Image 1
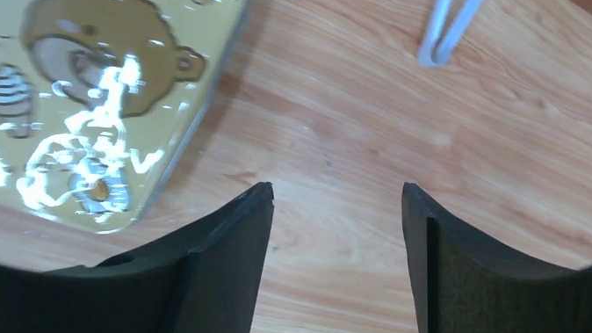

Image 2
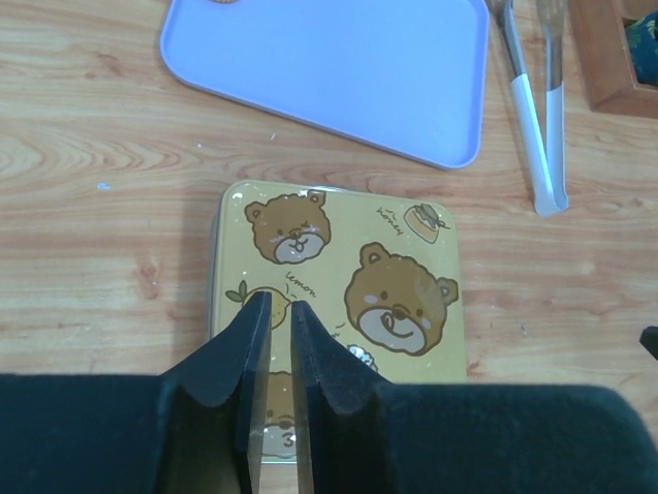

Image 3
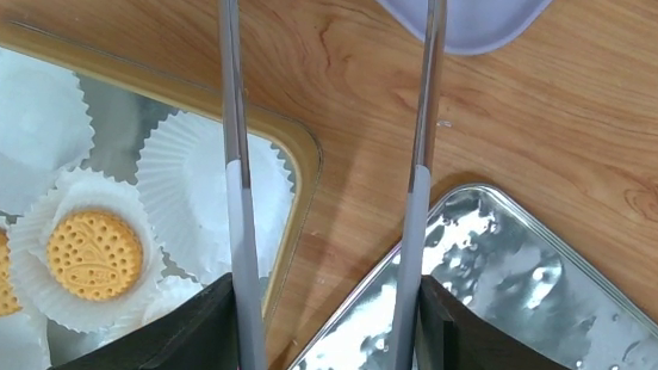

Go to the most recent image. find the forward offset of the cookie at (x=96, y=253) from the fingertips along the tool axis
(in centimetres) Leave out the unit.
7.4

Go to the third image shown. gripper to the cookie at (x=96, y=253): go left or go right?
left

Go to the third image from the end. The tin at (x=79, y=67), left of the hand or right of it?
left

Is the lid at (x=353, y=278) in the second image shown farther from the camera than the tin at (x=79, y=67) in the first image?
Yep

